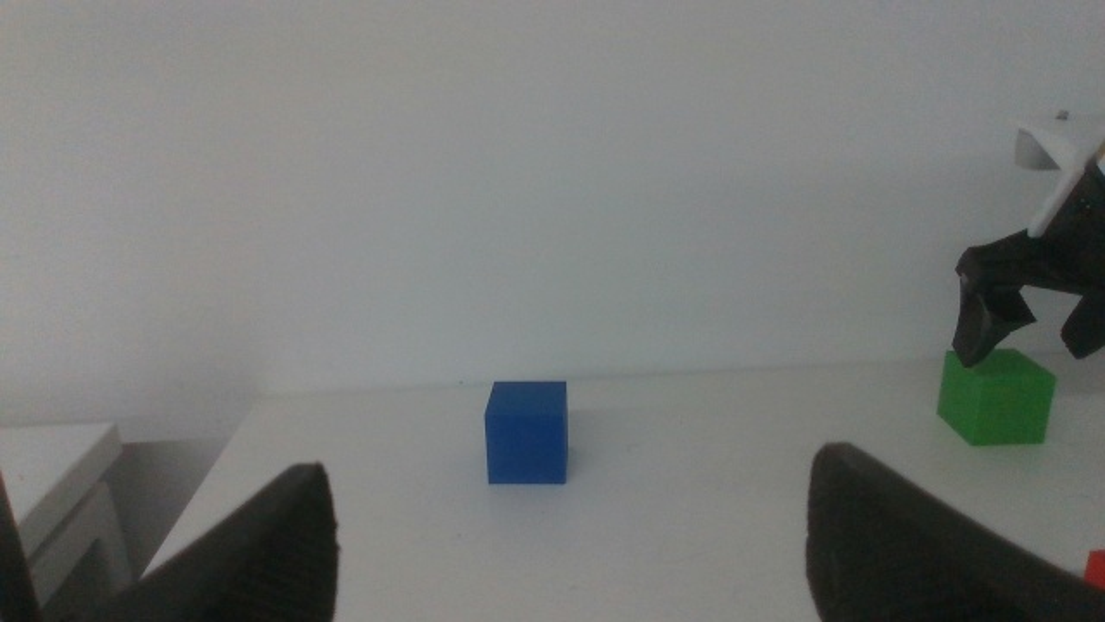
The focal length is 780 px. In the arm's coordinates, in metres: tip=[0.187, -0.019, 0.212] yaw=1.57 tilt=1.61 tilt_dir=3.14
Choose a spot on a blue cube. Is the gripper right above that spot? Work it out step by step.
Blue cube: pixel (527, 405)
Where the gripper would land: below the picture
Error right in the picture ≈ -0.023 m
Error up in the picture ≈ 0.359 m
Picture right, in the arm's axes = (cos(yaw), sin(yaw)) = (cos(1.57), sin(1.57)) = (0.001, 1.000)
Picture up, in the arm's axes = (-sin(yaw), cos(yaw)) = (-1.000, 0.001)
Move = error right · picture right + error up · picture up = -0.023 · (0.001, 1.000) + 0.359 · (-1.000, 0.001) = (-0.359, -0.023) m
Target = tip + move = (0.187, -0.019) + (-0.359, -0.023) = (-0.172, -0.042) m
Distance to move = √((-0.359)² + (-0.023)²) = 0.360 m
Lined up (within 0.02 m)? 0.360 ≥ 0.02, so no
